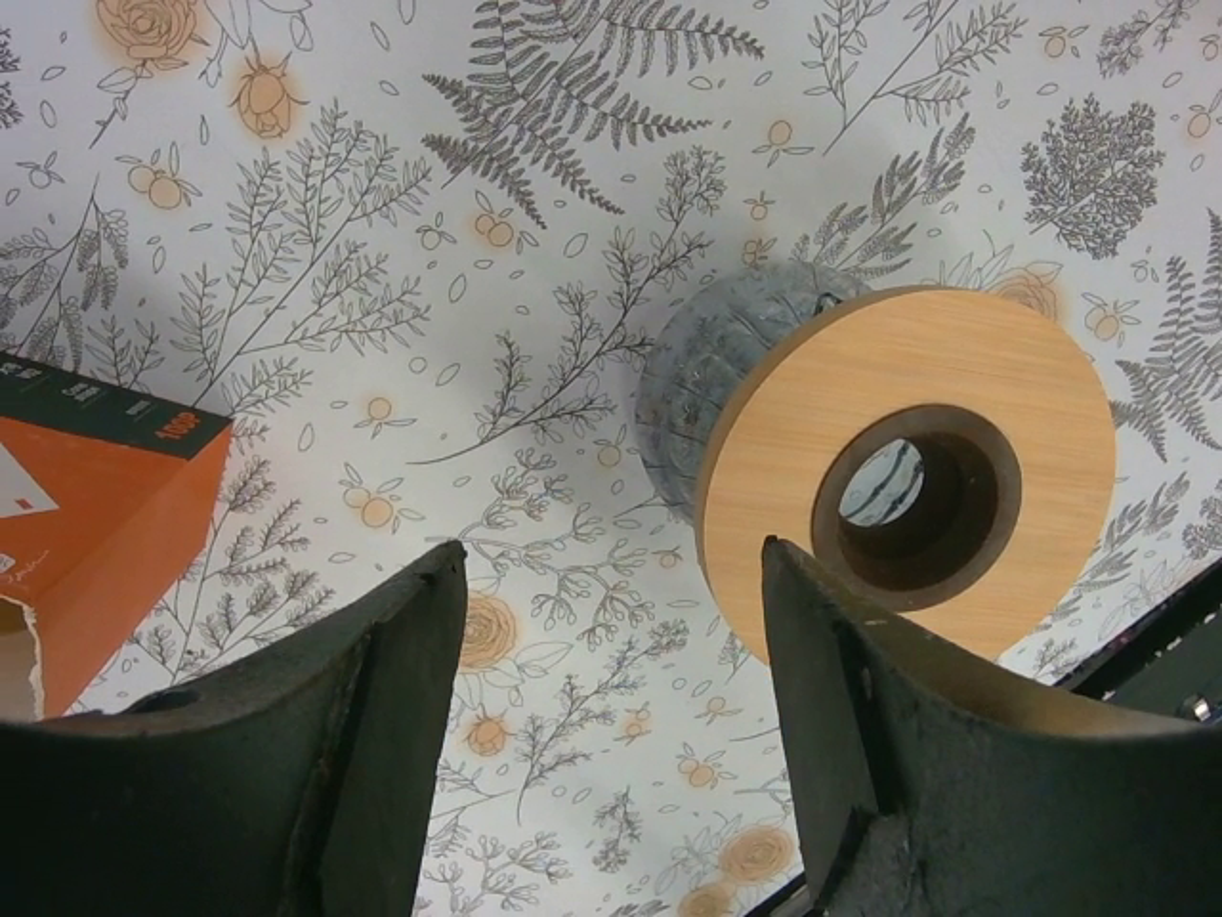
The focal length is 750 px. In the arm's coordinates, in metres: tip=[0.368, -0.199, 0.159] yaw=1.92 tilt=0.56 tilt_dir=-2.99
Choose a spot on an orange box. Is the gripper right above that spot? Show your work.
Orange box: pixel (111, 469)
Going straight down, the gripper lands at: (569, 393)
Gap right in the image ≈ -0.136 m
Gap up in the image ≈ -0.004 m
Image right, in the arm's axes = (cos(yaw), sin(yaw)) = (cos(1.92), sin(1.92)) = (-0.342, 0.940)
Image up, in the arm's axes = (-sin(yaw), cos(yaw)) = (-0.940, -0.342)
Move = gap right · image right + gap up · image up = -0.136 · (-0.342, 0.940) + (-0.004) · (-0.940, -0.342) = (0.050, -0.126) m
Goal = tip + move = (0.368, -0.199) + (0.050, -0.126) = (0.418, -0.325) m
Distance to move = √(0.050² + (-0.126)²) = 0.136 m
Lined up (within 0.02 m)? 0.136 ≥ 0.02, so no
